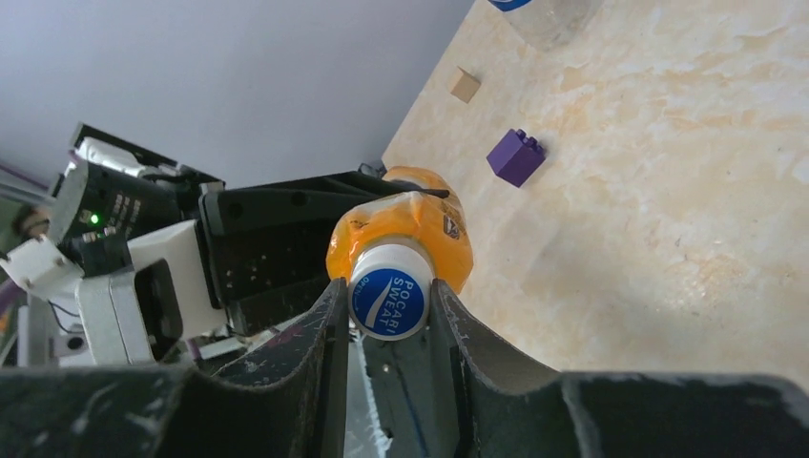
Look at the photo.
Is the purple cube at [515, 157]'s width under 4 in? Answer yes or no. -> yes
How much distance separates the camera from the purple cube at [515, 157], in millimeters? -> 380 mm
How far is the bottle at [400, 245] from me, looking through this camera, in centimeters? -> 15.2 cm
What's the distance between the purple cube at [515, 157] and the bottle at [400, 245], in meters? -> 0.261 m
